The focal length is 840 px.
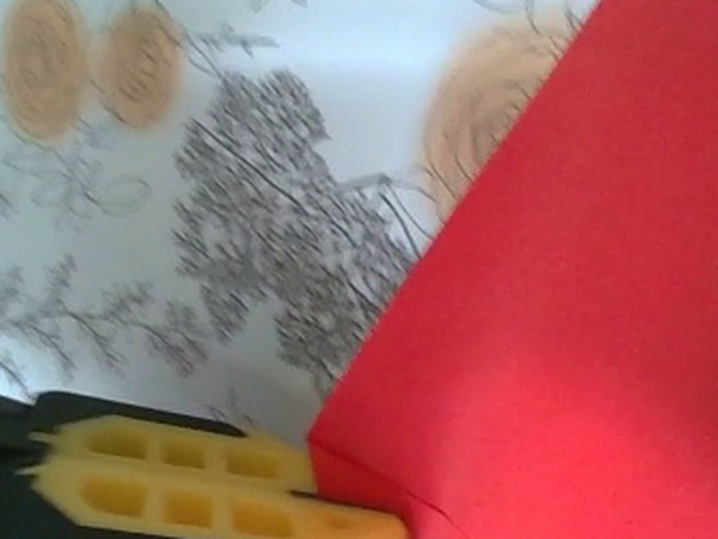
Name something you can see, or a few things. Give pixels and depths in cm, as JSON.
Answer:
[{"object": "paper", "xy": [708, 343], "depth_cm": 11.9}]

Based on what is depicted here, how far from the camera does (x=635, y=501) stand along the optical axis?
12.7cm

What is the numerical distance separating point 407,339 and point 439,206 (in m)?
0.03

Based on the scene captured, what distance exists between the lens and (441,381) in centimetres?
15.3

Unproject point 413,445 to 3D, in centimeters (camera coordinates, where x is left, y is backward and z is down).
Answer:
(-1.1, -15.7, 3.4)

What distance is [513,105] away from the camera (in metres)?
0.15

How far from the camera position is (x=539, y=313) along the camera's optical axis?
0.14 m

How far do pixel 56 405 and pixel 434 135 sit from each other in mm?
86

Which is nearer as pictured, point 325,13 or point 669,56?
point 669,56

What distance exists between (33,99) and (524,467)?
0.562 feet

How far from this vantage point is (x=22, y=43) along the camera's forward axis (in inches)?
9.50

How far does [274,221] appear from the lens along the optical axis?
183 mm

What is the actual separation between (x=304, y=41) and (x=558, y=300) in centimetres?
7.8

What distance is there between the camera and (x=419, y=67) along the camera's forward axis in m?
0.16

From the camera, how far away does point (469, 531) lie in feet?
0.49

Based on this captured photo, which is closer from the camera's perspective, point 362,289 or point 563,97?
point 563,97

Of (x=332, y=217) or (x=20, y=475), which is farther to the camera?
(x=332, y=217)

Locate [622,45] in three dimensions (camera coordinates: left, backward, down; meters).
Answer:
(-0.041, -0.130, -0.035)
